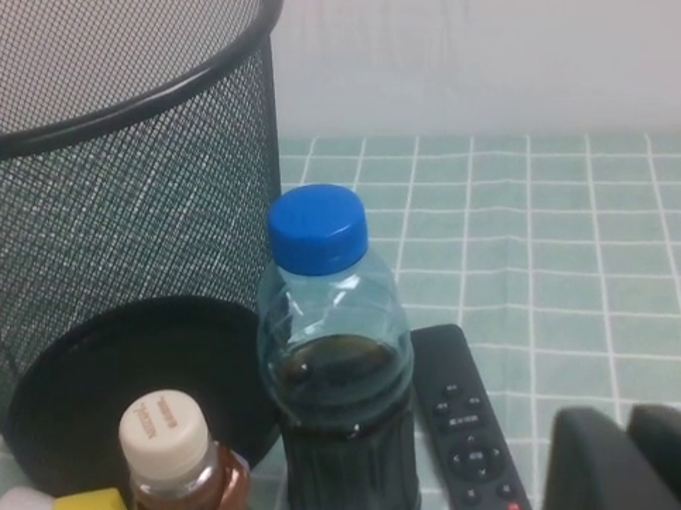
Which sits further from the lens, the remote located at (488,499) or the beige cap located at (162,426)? remote
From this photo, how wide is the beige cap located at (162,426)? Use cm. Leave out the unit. 3.4
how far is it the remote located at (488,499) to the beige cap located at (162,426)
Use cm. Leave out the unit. 24.0
